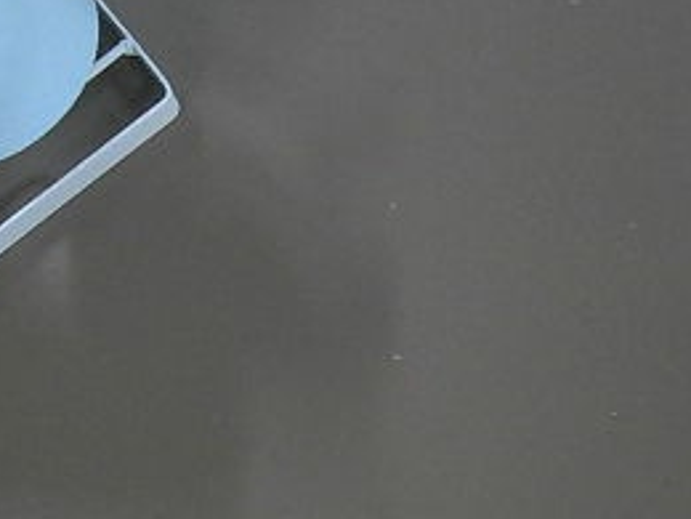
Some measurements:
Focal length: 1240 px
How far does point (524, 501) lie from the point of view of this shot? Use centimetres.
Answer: ~39.0cm
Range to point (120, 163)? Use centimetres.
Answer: ~43.5cm
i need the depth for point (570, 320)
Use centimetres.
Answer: ~40.6cm
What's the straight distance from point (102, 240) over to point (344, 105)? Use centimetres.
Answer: ~9.5cm
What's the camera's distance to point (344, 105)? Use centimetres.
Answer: ~43.5cm
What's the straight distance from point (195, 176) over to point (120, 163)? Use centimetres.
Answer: ~2.7cm
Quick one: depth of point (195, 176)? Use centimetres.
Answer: ~43.1cm
